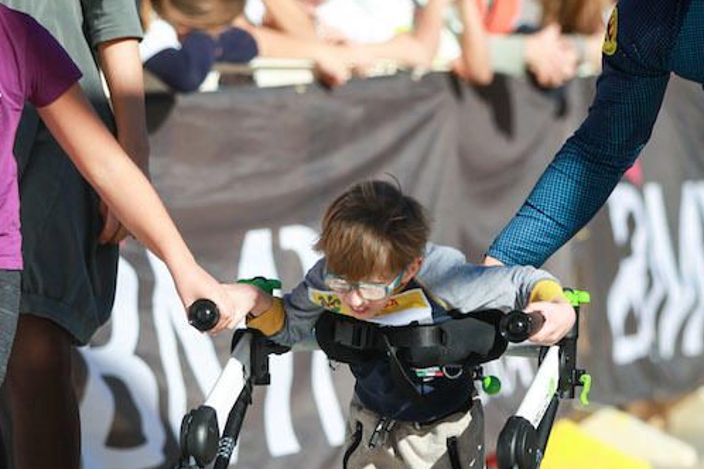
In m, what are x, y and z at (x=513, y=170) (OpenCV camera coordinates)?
(0.62, -0.25, 16.19)

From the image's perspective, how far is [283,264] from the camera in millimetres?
13642

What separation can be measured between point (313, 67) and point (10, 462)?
8.91 feet

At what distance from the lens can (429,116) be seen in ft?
49.7

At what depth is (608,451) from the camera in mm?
16018

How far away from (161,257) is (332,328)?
1.29 ft

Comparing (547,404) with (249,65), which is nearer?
(547,404)

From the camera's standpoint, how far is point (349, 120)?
46.9 ft

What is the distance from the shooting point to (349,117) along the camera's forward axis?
46.9 ft

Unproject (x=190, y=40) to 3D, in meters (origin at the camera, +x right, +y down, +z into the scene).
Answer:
(-0.50, -0.60, 13.10)

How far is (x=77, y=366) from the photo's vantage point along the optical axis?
12.4 metres

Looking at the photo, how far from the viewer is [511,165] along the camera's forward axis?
53.0 feet

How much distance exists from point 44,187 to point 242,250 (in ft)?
11.9

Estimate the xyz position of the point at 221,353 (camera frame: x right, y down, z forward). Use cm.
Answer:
(-41, 37, 1318)

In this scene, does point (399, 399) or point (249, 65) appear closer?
point (399, 399)

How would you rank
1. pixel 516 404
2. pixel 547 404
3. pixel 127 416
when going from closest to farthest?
pixel 547 404 < pixel 127 416 < pixel 516 404

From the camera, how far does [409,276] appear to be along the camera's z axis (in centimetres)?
890

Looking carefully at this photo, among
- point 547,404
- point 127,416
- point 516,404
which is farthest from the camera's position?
point 516,404

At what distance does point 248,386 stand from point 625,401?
8.47 m

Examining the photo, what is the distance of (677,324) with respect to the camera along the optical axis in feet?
59.4

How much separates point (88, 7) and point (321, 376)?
425cm

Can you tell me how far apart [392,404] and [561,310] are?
0.62m
